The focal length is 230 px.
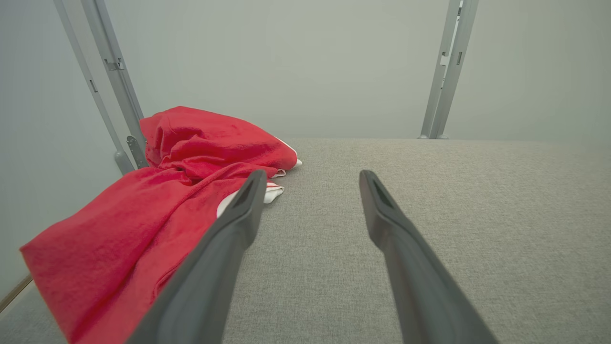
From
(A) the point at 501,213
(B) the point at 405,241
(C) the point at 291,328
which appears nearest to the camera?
(B) the point at 405,241

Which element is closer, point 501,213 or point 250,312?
point 250,312

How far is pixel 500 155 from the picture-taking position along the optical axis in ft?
1.261

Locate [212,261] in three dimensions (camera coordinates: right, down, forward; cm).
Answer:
(-2.6, 2.7, 6.5)

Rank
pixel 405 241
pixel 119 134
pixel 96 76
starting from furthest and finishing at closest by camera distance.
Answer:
pixel 119 134 → pixel 96 76 → pixel 405 241

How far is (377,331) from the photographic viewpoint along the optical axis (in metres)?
0.174

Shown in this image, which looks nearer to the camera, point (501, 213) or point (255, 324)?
point (255, 324)

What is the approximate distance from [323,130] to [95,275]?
27.13 inches

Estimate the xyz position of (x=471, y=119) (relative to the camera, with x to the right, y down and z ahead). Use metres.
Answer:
(0.537, -0.148, 0.744)

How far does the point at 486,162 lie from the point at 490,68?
1.590ft

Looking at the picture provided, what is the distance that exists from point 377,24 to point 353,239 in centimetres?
61.7

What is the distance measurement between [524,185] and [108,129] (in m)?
0.954

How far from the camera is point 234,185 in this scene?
0.253m

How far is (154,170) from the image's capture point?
0.882 ft

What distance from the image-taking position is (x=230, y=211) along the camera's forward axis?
0.081 m

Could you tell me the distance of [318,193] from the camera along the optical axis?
30.6 centimetres

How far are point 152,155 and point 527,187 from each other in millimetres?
523

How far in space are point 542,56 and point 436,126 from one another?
33.3 cm

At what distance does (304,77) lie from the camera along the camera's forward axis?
70.5 cm

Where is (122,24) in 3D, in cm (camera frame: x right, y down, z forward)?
(-53.1, -41.0, 65.2)

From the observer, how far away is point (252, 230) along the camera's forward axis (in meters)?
0.085

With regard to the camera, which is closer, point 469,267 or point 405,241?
point 405,241

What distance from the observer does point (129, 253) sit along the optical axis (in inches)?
6.84
